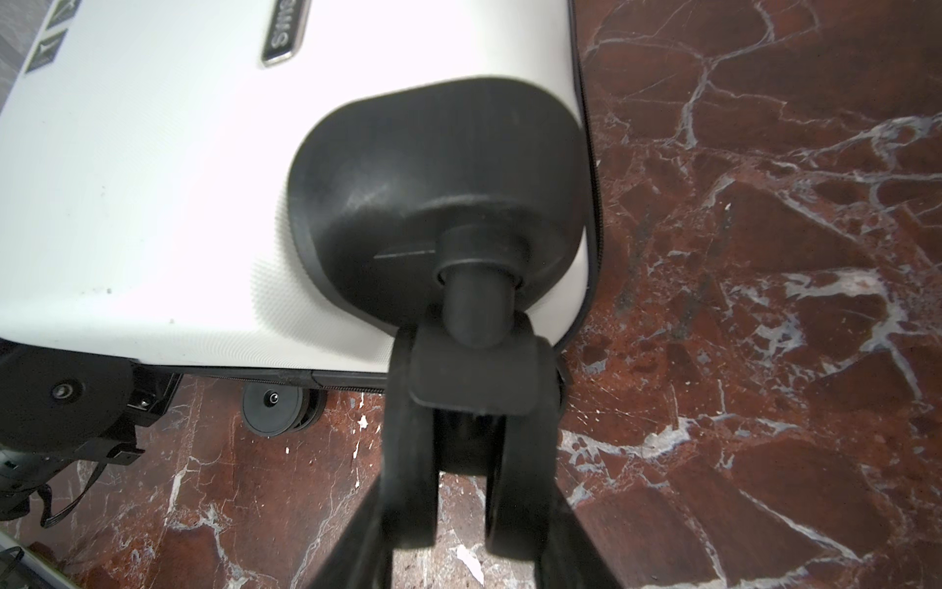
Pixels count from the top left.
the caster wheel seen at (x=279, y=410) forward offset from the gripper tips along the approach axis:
15cm
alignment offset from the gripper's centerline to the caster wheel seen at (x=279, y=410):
left by 15cm / down by 12cm
